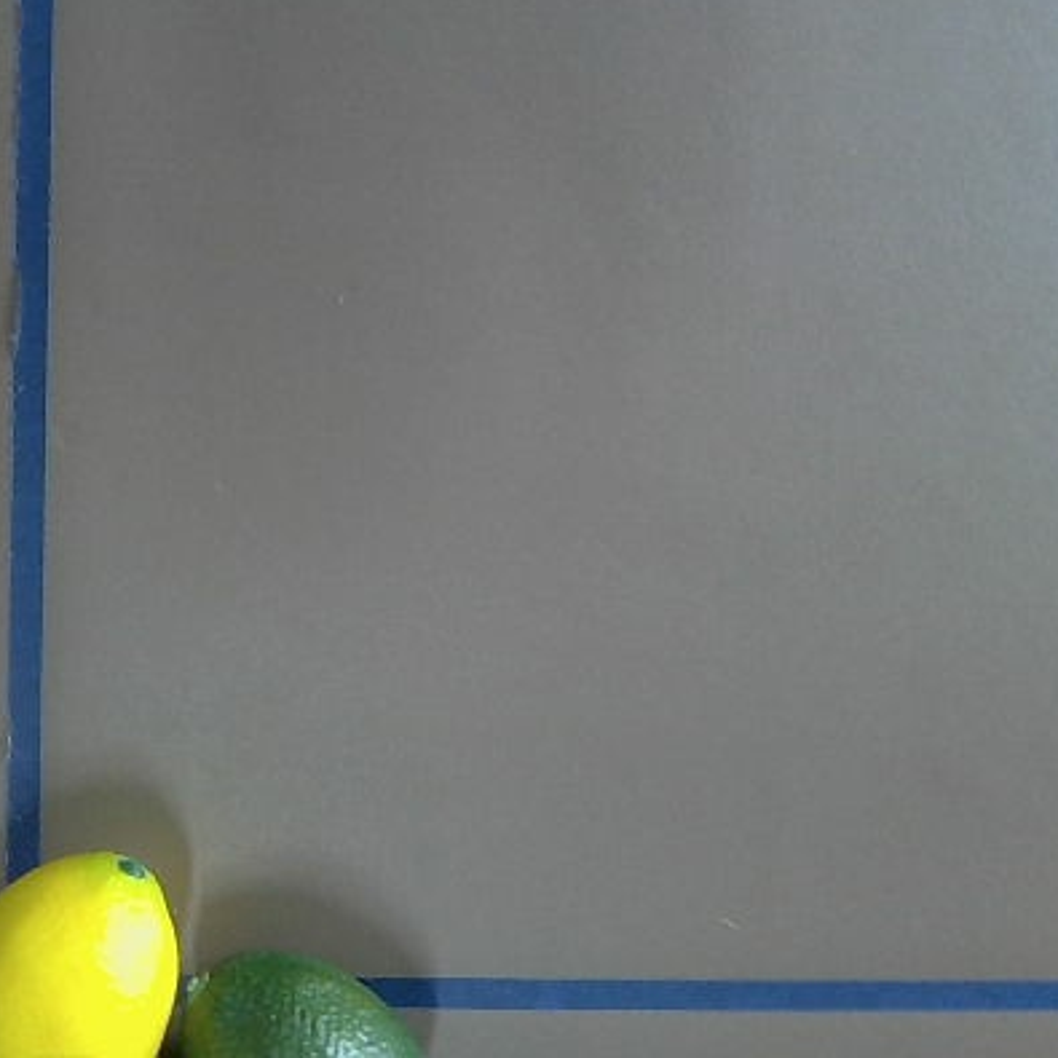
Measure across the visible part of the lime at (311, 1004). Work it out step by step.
Physical size ≈ 5.7 cm
Opposite edges: (186, 1004), (387, 1004)
Size in pixels = 387 - 186 = 201 px
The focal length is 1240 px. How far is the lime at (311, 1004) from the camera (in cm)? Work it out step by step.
Distance = focal length · physical size / size in pixels = 1240 · 5.7 / 201 = 35.2 cm
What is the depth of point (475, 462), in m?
0.368
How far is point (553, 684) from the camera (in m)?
0.375
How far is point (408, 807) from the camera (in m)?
0.376
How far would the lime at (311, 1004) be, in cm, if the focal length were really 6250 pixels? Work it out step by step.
Distance = focal length · physical size / size in pixels = 6250 · 5.7 / 201 = 177.2 cm
